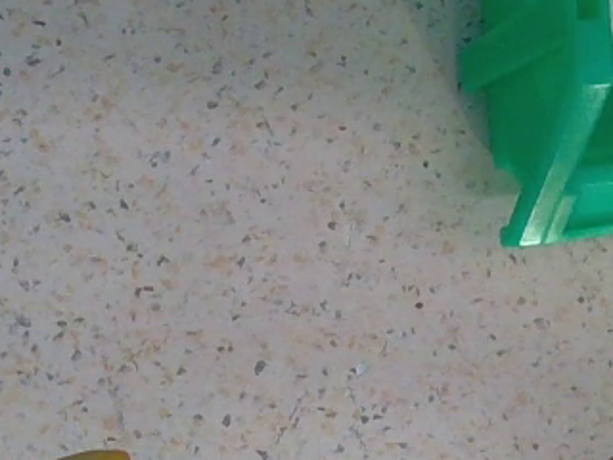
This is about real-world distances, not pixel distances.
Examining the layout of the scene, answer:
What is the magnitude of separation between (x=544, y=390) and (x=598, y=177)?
8.2 centimetres

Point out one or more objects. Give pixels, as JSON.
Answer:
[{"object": "green bin", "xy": [539, 129]}]

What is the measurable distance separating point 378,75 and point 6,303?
13.2 cm

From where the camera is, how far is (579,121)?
178 millimetres

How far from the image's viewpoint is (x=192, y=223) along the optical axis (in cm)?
23.0

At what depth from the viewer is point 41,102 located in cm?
22.4

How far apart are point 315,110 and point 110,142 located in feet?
0.207

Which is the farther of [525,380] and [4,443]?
[525,380]

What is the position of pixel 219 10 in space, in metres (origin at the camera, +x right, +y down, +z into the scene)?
(-0.027, -0.068, 0.232)

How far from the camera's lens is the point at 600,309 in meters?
0.249

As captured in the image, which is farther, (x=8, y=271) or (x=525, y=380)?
(x=525, y=380)

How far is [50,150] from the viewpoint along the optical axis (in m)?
0.224

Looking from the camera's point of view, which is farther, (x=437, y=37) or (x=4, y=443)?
(x=437, y=37)

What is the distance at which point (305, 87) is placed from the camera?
23.5cm

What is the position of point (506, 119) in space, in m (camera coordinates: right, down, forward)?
(0.063, -0.035, 0.231)

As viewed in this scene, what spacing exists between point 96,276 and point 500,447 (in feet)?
0.459

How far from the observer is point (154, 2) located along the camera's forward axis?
0.229m

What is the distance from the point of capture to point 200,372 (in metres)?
0.229
